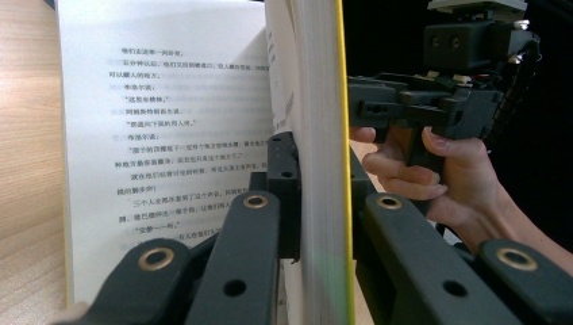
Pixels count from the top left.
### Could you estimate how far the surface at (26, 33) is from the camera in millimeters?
292

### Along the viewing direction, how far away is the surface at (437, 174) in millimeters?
220

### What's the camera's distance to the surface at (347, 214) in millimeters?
75

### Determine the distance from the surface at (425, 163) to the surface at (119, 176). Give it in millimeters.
202

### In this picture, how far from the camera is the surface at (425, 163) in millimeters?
219

